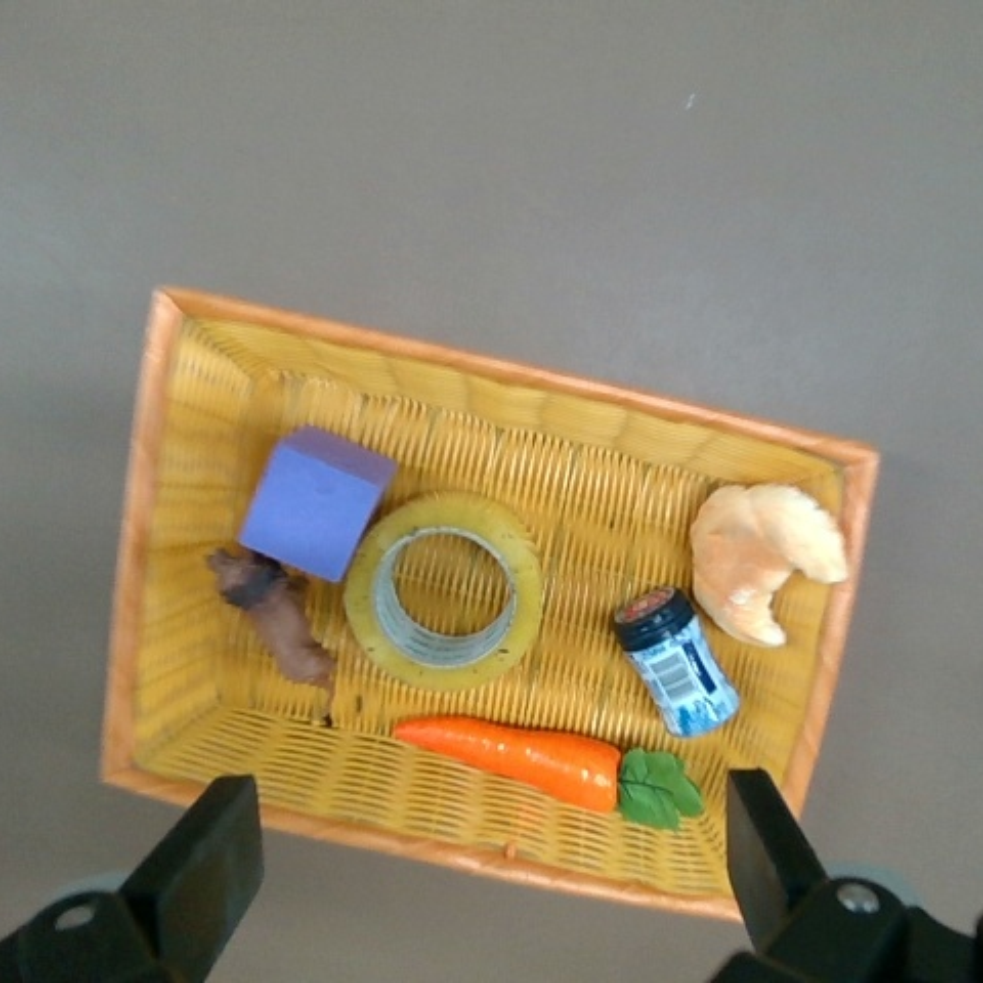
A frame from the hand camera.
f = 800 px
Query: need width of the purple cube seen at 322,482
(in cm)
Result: approx. 6 cm
